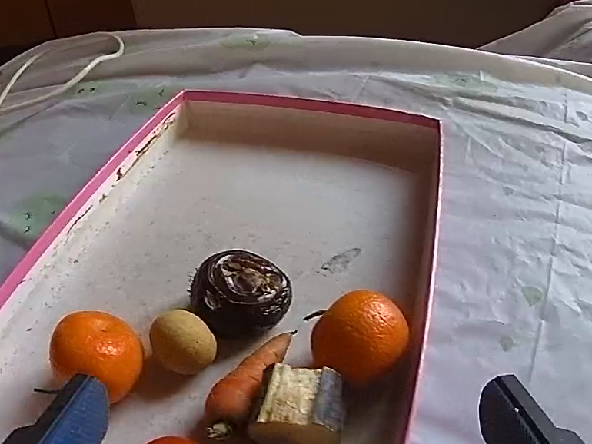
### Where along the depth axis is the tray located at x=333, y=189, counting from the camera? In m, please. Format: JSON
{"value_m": 0.282}

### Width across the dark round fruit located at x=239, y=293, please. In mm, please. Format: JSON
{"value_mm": 42}

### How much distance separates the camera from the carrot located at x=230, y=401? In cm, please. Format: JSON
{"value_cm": 16.6}

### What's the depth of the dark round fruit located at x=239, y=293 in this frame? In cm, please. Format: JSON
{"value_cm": 19.7}

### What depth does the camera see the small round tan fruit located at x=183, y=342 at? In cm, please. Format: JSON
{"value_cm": 18.4}

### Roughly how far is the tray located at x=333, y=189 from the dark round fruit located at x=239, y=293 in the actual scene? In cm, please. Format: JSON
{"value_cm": 11.1}

